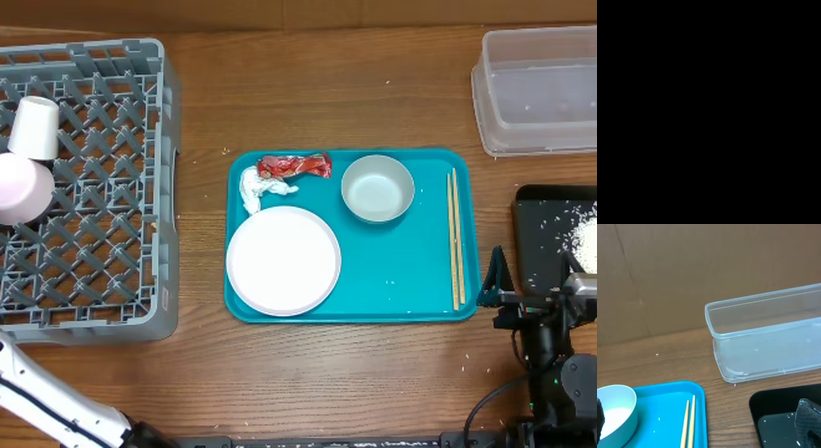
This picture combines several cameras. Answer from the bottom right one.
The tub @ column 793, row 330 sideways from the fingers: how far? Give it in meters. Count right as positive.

+0.159

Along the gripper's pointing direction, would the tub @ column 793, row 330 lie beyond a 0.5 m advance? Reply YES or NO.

NO.

